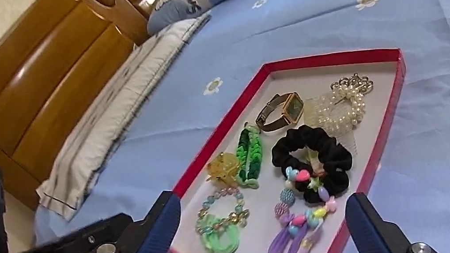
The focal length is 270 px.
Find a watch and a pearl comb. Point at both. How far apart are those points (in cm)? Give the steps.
Watch: at (284, 109), depth ≈ 30.9 cm
Pearl comb: at (348, 100), depth ≈ 28.2 cm
Difference across the image ≈ 6.8 cm
Depth difference = 30.9 − 28.2 = 2.7 cm
Total distance = √(difference across the image² + depth difference²) = √(6.8² + 2.7²) = 7.3 cm
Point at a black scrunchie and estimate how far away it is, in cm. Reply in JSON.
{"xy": [315, 158], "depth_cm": 25.4}
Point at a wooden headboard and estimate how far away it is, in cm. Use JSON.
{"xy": [47, 67], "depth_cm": 79.6}
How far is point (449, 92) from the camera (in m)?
0.22
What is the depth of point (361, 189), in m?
0.19
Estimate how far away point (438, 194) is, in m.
0.17
